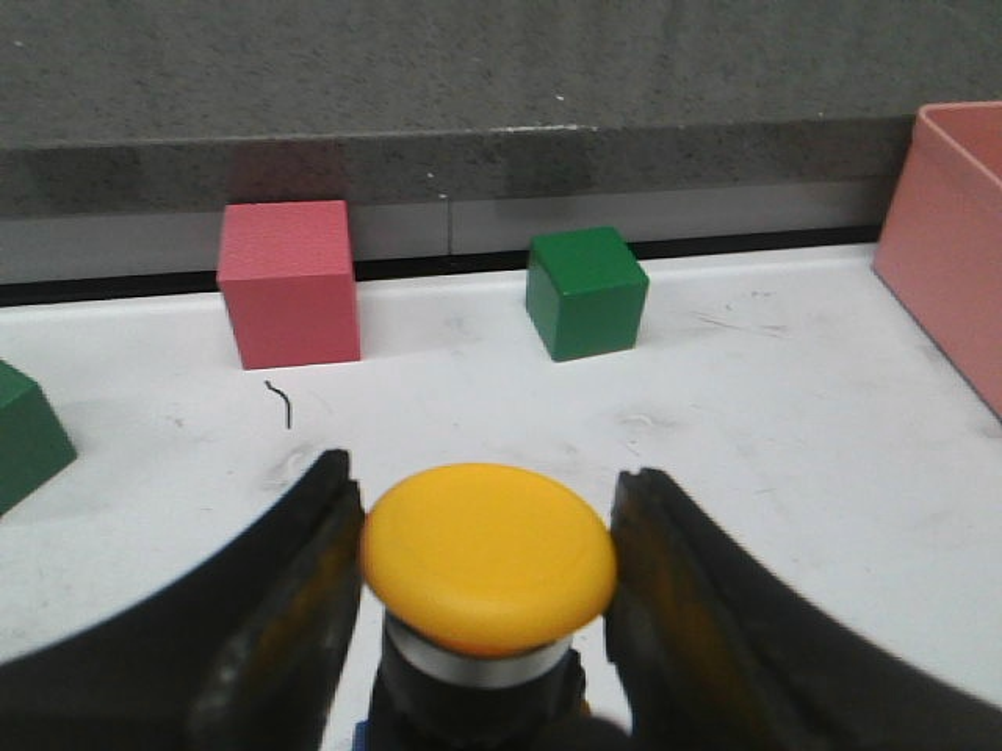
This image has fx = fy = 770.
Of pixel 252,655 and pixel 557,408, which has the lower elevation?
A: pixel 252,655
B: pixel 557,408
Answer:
B
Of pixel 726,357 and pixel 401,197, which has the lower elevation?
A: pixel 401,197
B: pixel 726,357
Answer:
B
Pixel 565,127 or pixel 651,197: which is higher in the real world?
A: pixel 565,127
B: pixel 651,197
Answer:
A
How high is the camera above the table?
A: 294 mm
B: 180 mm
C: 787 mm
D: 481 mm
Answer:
A
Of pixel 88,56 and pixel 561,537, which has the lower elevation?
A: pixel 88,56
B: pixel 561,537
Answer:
A
